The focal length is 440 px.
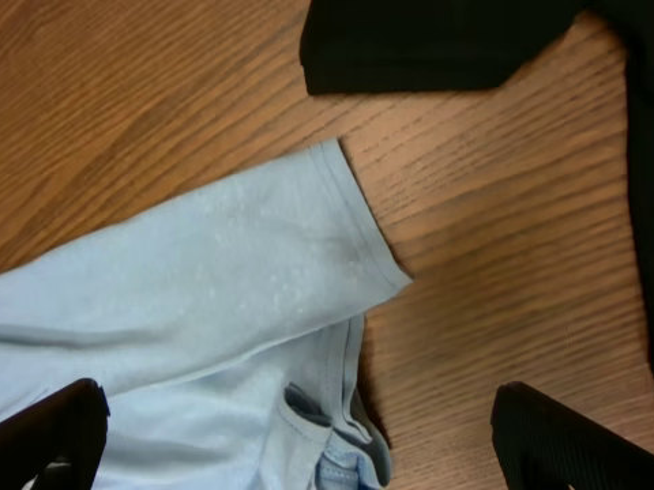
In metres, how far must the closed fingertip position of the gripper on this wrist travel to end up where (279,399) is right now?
0.164

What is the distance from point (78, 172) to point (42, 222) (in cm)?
4.4

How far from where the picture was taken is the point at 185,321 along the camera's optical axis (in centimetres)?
26.5

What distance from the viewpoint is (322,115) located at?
234 mm

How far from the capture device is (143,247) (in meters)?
0.264

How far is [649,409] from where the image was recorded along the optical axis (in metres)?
0.219

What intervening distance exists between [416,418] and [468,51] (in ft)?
0.615

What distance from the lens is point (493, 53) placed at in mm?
203

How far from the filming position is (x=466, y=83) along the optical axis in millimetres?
212

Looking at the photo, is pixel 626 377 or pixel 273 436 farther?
pixel 273 436

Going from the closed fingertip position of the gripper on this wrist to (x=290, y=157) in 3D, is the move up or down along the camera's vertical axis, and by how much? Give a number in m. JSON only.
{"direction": "up", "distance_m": 0.082}

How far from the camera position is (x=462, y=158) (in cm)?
22.3

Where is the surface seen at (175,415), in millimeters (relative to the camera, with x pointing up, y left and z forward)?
(-108, 96, 273)

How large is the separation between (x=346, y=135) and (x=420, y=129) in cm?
3.7

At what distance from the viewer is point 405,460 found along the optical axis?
24.7 centimetres

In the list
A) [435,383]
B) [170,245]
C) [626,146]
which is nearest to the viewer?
[626,146]

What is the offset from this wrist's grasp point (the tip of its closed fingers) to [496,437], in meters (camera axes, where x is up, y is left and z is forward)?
(-0.007, -0.043, 0.003)

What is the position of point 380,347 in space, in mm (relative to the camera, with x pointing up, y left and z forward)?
(-56, -29, 242)

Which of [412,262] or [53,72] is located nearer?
[412,262]

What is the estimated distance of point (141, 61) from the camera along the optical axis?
0.825 feet

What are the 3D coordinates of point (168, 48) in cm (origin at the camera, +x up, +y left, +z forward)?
(11.3, 9.1, 24.7)

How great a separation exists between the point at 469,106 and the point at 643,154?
3.05 inches

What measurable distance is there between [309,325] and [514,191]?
12.6cm

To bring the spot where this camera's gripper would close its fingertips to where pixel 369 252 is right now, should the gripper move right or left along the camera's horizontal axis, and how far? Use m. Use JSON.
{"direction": "right", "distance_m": 0.029}

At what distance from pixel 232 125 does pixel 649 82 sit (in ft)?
0.645

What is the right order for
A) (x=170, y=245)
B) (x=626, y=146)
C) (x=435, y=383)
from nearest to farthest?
(x=626, y=146), (x=435, y=383), (x=170, y=245)

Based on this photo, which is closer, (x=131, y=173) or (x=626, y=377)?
(x=626, y=377)
